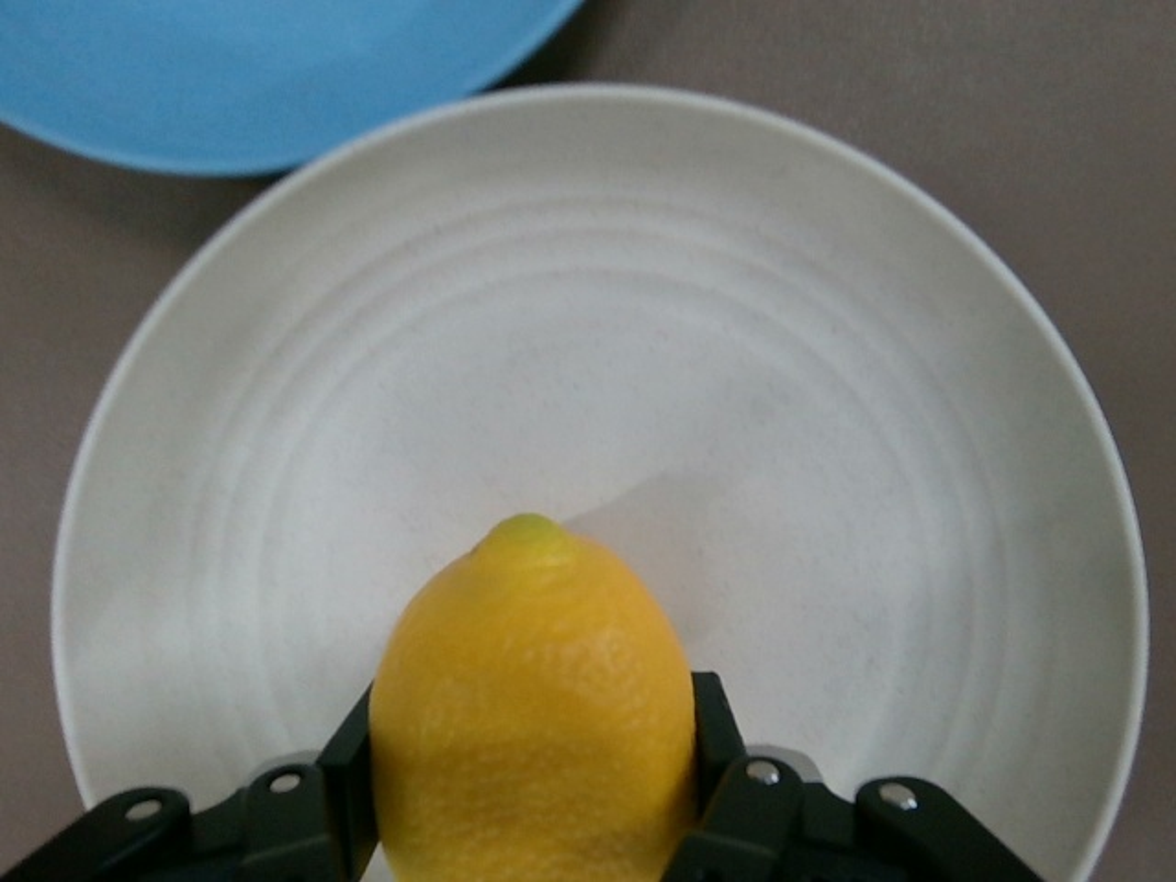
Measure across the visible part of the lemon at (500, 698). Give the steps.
True size ≈ 5.8 cm
Edges: (370, 698), (693, 698)
Size in the image = 693 − 370 = 323 px
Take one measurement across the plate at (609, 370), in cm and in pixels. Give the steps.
True size ≈ 21.3 cm
Edges: (91, 423), (1131, 507)
Size in the image = √((1131 − 91)² + (507 − 423)²) = 1043 px
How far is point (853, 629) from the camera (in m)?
0.168
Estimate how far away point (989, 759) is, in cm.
16.0
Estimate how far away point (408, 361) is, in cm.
16.8
